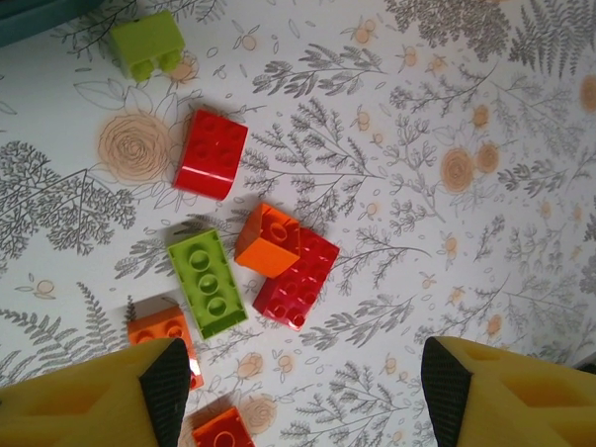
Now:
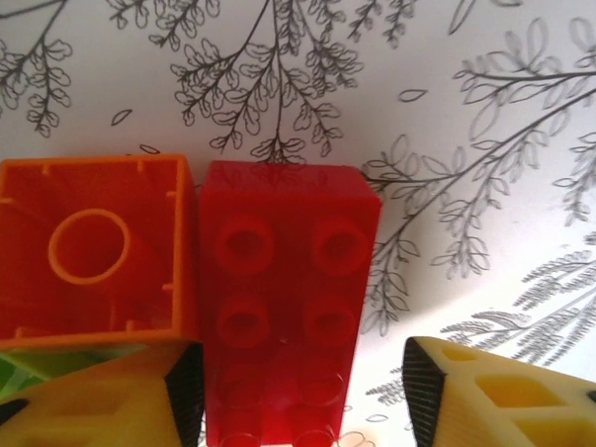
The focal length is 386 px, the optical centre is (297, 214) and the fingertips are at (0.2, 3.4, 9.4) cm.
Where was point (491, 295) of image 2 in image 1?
[348, 306]
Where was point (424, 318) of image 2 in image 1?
[327, 307]
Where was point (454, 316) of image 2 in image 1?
[335, 310]
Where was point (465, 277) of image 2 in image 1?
[343, 295]
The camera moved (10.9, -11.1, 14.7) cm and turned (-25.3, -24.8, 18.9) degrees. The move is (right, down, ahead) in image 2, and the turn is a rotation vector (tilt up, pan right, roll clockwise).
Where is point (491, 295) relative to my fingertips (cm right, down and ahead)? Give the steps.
Match in image 1: (348, 306)
Lens distortion: small
With the camera's turn undone = (348, 306) rotated by (25.3, 24.8, -18.9) degrees = (545, 76)
Shift in y = 76 − 295 = -219 px
Pixels from centre = 76 − 214 = -138 px
Depth = (focal length × move down − pixels from centre × move ahead) ÷ shift = (386 × (-11.1) − (-138) × 14.7) ÷ (-219) = (-4284.6 − (-2028.6)) ÷ (-219) = -2256 ÷ (-219) = 10.3 cm
Right of the camera = (x − centre x) × depth ÷ focal length = (491 − 297) × 10.3 ÷ 386 = 5.2 cm
Down from the camera = (y − centre y) × depth ÷ focal length = (295 − 214) × 10.3 ÷ 386 = 2.2 cm
From the fingertips = (right, down, depth) − fingertips = (5.2, 2.2, 10.3) − (0.2, 3.4, 9.4) = (5.0, -1.2, 0.9) cm
Between the fingers? no
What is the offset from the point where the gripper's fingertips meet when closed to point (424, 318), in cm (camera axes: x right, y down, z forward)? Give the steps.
Match in image 1: (327, 307)
Lens distortion: small
With the camera's turn undone = (327, 307) rotated by (25.3, 24.8, -18.9) degrees = (517, 86)
Shift in y = 86 − 318 = -232 px
Pixels from centre = 86 − 214 = -128 px
Depth = (focal length × move down − pixels from centre × move ahead) ÷ shift = (386 × (-11.1) − (-128) × 14.7) ÷ (-232) = (-4284.6 − (-1881.6)) ÷ (-232) = -2403 ÷ (-232) = 10.4 cm
Right of the camera = (x − centre x) × depth ÷ focal length = (424 − 297) × 10.4 ÷ 386 = 3.4 cm
Down from the camera = (y − centre y) × depth ÷ focal length = (318 − 214) × 10.4 ÷ 386 = 2.8 cm
From the fingertips = (right, down, depth) − fingertips = (3.4, 2.8, 10.4) − (0.2, 3.4, 9.4) = (3.2, -0.6, 1.0) cm
Between the fingers? maybe
